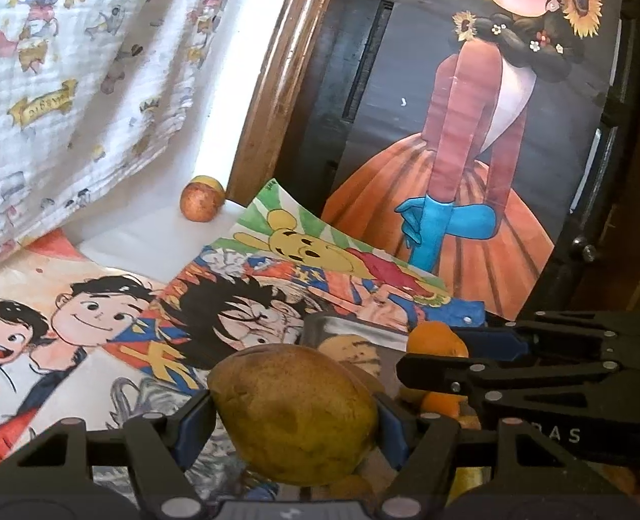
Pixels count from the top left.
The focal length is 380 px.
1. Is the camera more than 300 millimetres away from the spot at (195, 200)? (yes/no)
Yes
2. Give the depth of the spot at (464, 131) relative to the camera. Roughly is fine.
Around 796 millimetres
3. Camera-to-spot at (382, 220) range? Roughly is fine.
Around 879 millimetres
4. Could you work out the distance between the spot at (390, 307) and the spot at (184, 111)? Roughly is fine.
Around 376 millimetres
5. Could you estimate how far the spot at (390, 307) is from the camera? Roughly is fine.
Around 441 millimetres
